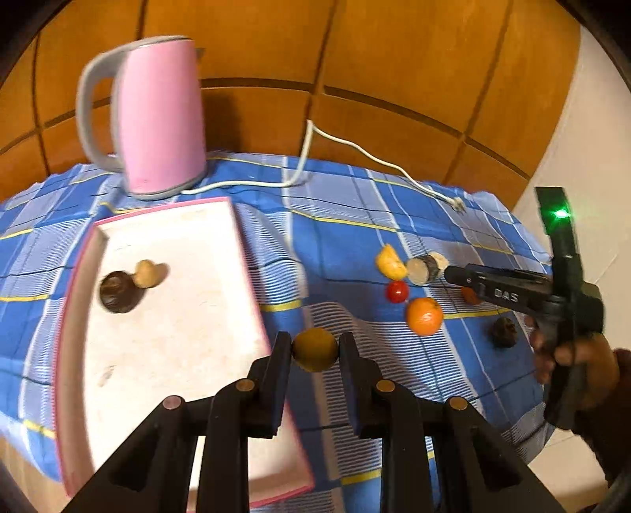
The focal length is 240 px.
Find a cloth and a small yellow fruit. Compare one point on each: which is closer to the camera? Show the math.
Cloth: pixel (314, 239), depth ~ 28.7 cm
Small yellow fruit: pixel (314, 348), depth ~ 10.8 cm
Compare the depths: 10.8 < 28.7
Closer: small yellow fruit
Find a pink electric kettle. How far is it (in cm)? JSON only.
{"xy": [156, 123], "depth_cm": 21.3}
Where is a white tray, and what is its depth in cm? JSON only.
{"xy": [193, 335], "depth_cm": 17.9}
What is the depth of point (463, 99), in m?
0.365
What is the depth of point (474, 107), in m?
0.376
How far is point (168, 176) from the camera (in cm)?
27.5
